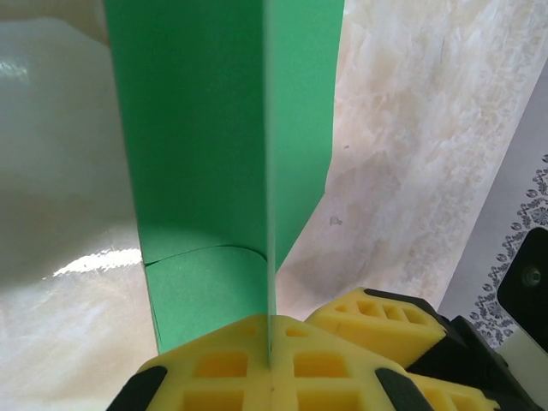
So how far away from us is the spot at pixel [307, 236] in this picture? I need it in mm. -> 177 millimeters, roughly.
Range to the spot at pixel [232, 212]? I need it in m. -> Close to 0.128 meters.
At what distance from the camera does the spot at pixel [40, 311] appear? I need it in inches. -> I'd say 3.6 inches.
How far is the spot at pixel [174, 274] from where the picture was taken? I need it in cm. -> Depth: 12.0 centimeters.
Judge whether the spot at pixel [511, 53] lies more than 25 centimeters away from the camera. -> yes
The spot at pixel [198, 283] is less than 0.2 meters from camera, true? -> yes
